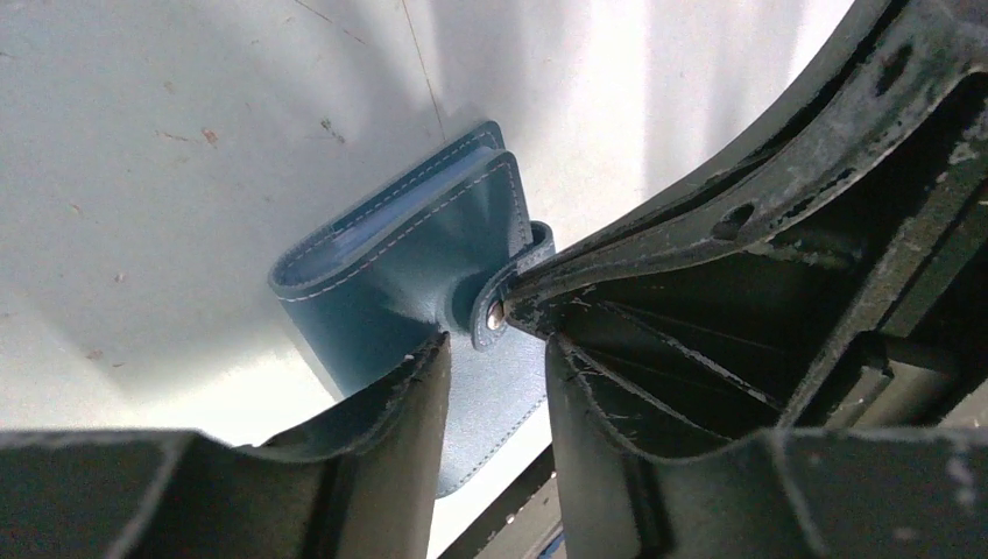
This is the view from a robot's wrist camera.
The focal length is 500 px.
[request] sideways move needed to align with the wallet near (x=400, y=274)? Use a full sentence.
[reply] Relative to the jaws, the side-to-side position of the wallet near (x=400, y=274) is 2.3 cm left.
